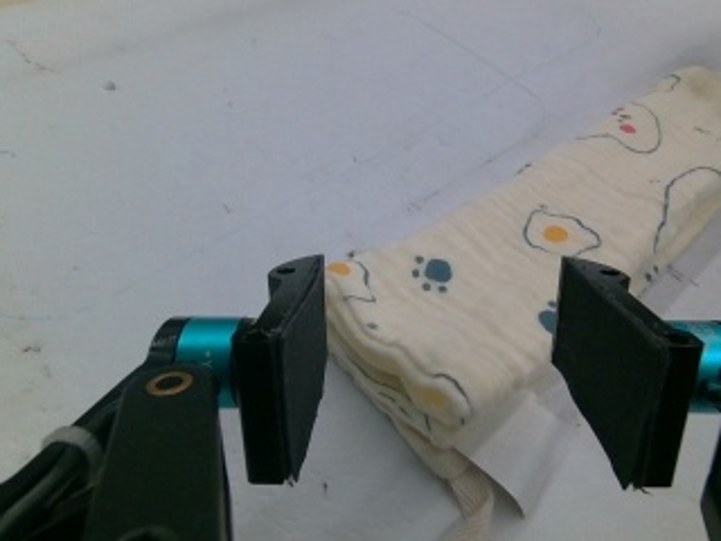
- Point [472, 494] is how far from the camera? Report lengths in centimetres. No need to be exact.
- It's roughly 15 centimetres from the lens.
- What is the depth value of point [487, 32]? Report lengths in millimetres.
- Maybe 345 millimetres.
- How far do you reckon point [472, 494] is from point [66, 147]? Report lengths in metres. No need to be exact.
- The distance is about 0.22 metres.
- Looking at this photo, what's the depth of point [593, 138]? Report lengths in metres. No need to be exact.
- 0.24 metres.
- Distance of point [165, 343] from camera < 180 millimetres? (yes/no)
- Yes
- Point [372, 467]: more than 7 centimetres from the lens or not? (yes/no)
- Yes
